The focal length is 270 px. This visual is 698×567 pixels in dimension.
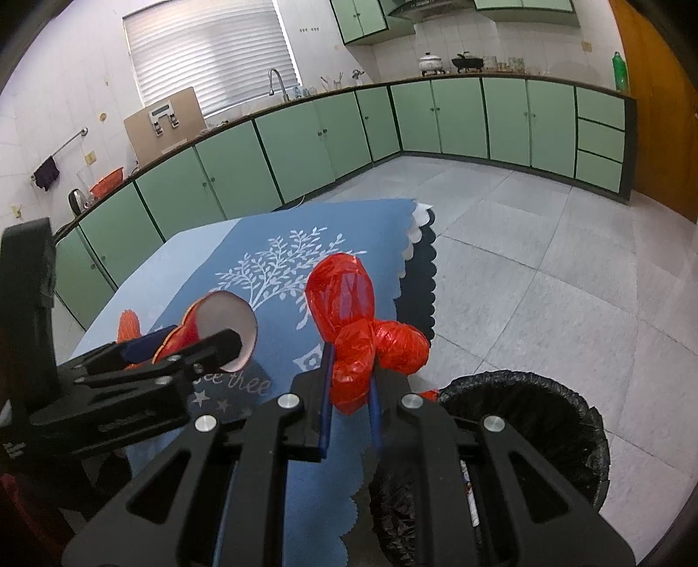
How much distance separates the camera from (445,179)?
1.69 meters

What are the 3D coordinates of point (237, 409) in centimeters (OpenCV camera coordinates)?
(-8.7, 9.6, 17.7)

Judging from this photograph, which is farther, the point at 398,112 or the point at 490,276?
the point at 398,112

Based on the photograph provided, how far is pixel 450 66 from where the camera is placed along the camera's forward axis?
5.427ft

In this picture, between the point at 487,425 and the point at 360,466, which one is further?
the point at 360,466

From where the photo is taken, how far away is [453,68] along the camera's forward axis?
64.77 inches

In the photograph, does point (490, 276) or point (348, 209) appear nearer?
point (348, 209)

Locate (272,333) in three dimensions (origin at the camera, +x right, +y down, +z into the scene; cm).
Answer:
(-7.1, 4.3, 23.3)

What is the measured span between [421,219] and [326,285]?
28.0cm

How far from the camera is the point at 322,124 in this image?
1740mm

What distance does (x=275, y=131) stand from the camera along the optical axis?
5.096 ft

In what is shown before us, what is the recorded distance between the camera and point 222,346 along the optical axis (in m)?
0.13

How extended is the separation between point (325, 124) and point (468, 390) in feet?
6.57

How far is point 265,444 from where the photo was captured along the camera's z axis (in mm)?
58

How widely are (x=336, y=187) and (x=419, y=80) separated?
1215 mm

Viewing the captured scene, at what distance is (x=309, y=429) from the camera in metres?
0.07

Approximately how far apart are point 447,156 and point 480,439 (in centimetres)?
243.2
